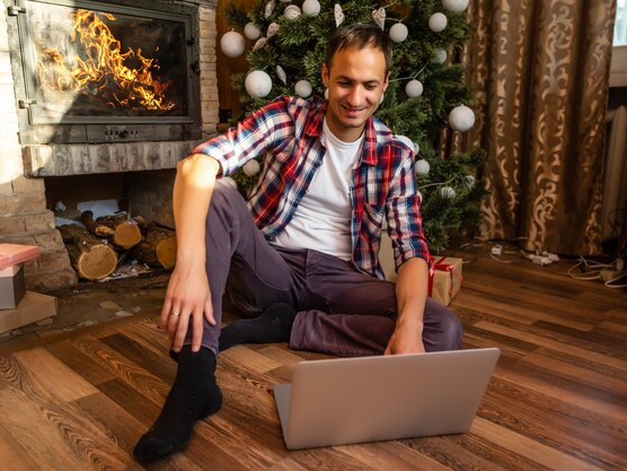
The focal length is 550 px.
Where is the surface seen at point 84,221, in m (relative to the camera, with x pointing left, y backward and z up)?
(1.03, -2.45, 0.06)

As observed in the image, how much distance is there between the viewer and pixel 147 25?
2263 millimetres

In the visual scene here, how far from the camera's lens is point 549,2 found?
7.71 feet

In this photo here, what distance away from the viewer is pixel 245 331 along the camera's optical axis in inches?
57.2

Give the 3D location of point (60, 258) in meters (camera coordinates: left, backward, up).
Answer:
(0.97, -2.09, -0.09)

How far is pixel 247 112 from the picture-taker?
2310 mm

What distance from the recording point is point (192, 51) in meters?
2.41

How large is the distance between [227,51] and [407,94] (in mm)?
798

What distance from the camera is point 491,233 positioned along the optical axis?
2.75m

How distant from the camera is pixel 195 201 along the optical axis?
1.08 metres

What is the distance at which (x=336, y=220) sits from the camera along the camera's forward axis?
146cm

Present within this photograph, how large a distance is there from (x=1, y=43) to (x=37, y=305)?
0.92 m

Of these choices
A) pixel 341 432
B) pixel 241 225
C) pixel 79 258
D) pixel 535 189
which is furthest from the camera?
pixel 535 189

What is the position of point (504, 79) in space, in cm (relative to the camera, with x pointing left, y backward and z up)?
(-90, -256, 73)

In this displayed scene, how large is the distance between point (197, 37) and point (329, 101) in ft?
4.41

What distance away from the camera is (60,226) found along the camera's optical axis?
2.31 metres

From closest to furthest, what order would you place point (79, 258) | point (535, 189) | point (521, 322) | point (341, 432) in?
1. point (341, 432)
2. point (521, 322)
3. point (79, 258)
4. point (535, 189)

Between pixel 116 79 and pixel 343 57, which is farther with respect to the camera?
pixel 116 79

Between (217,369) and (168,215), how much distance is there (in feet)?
4.80

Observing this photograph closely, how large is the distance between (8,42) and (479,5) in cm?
203

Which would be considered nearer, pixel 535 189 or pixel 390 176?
pixel 390 176

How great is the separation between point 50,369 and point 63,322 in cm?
40

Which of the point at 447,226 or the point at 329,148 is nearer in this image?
the point at 329,148
